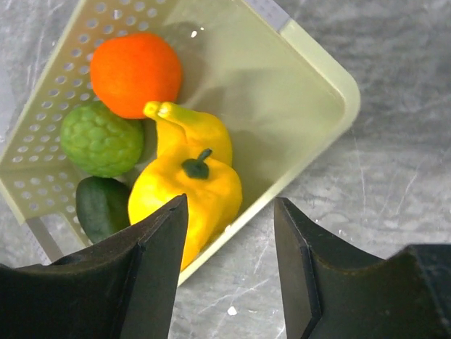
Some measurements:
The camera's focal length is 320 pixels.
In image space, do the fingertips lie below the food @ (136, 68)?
yes
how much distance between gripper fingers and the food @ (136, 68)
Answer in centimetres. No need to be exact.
15 centimetres
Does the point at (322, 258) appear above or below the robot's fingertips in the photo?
below
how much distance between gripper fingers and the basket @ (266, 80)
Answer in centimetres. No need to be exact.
15 centimetres
